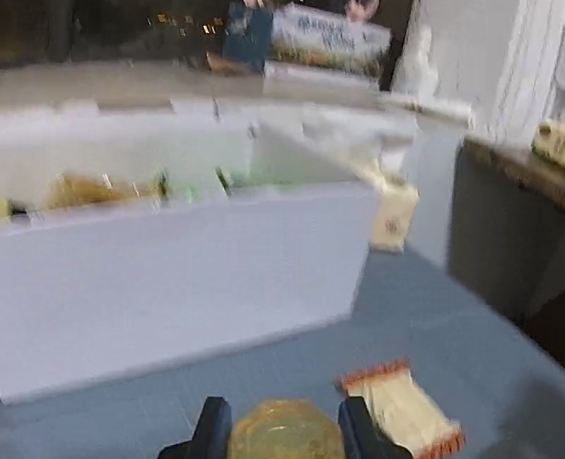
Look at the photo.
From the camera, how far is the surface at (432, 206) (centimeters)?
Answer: Depth: 77.7 centimeters.
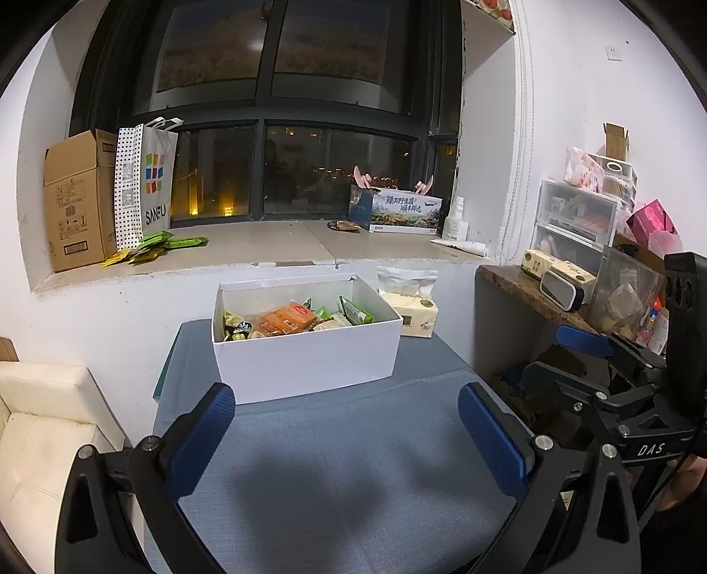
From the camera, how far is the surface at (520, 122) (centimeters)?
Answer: Depth: 58.9 centimeters.
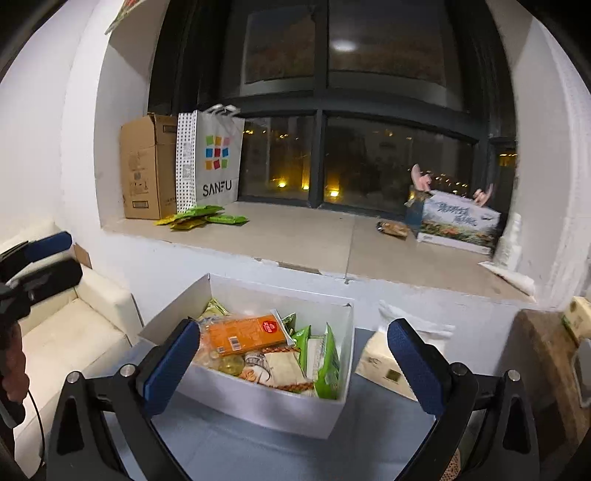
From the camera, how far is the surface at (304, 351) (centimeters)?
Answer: Depth: 34.7 centimeters.
